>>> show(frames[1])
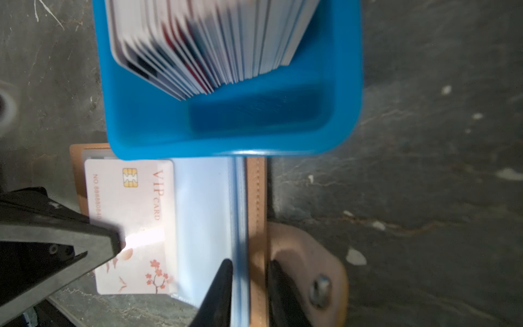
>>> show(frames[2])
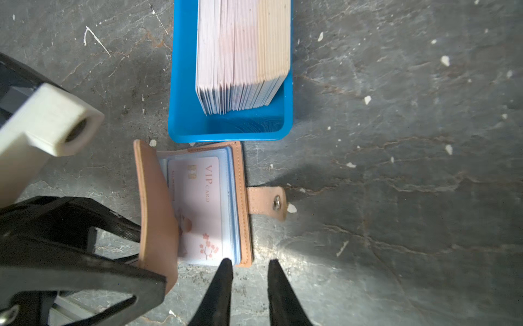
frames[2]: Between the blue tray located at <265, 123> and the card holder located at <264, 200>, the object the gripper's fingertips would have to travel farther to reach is the blue tray.
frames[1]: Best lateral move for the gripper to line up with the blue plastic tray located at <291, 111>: right.
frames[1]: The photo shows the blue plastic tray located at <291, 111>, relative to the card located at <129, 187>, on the right.
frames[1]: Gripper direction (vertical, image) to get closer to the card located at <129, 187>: up.
